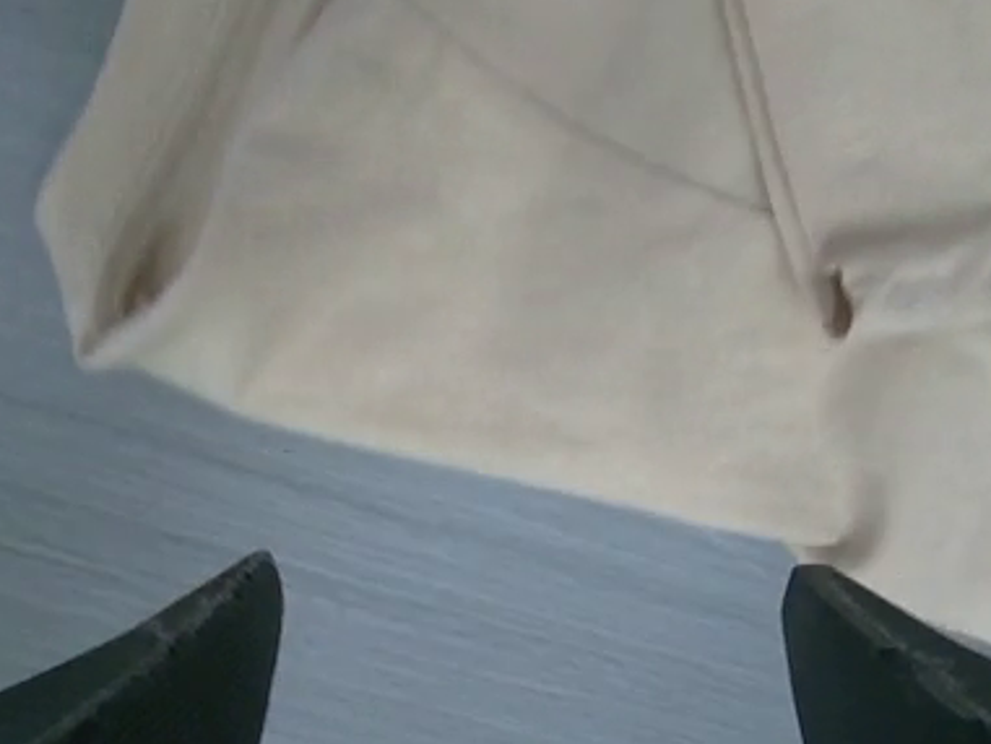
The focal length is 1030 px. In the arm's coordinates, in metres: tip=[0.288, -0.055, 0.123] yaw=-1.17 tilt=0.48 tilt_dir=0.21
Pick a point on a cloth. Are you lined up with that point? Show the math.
Cloth: pixel (893, 204)
Going straight down, the gripper lands at: (501, 355)
Offset right in the image ~ 0.095 m
Offset up in the image ~ 0.036 m
Image right, in the arm's axes = (cos(yaw), sin(yaw)) = (cos(-1.17), sin(-1.17)) = (0.390, -0.921)
Image up, in the arm's axes = (-sin(yaw), cos(yaw)) = (0.921, 0.390)
Move = offset right * image right + offset up * image up = 0.095 * (0.390, -0.921) + 0.036 * (0.921, 0.390) = (0.070, -0.073) m
Goal = tip + move = (0.288, -0.055) + (0.070, -0.073) = (0.358, -0.128) m
Distance to move = sqrt(0.070**2 + (-0.073)**2) = 0.101 m
Lined up (within 0.02 m)? 0.101 >= 0.02, so no
